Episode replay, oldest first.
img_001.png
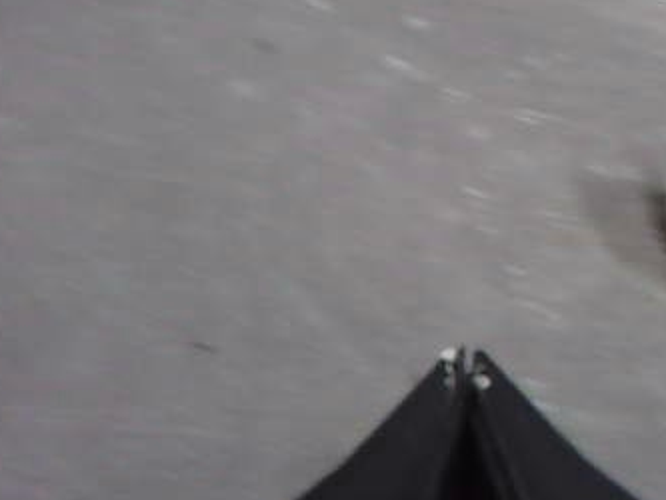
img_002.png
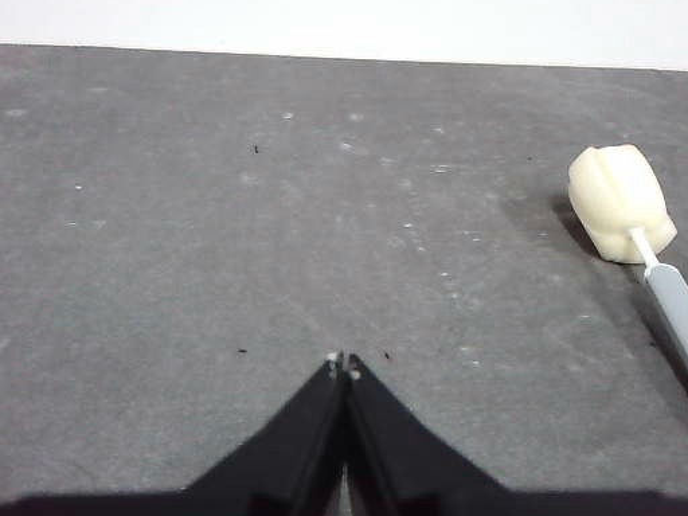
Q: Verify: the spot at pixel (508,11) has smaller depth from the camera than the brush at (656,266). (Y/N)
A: N
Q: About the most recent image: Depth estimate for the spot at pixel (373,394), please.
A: 0.111 m
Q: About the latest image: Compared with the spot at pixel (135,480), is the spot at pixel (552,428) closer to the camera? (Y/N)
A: N
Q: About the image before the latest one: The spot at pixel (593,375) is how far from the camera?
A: 0.330 m
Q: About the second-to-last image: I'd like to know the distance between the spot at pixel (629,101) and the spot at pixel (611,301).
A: 0.223 m
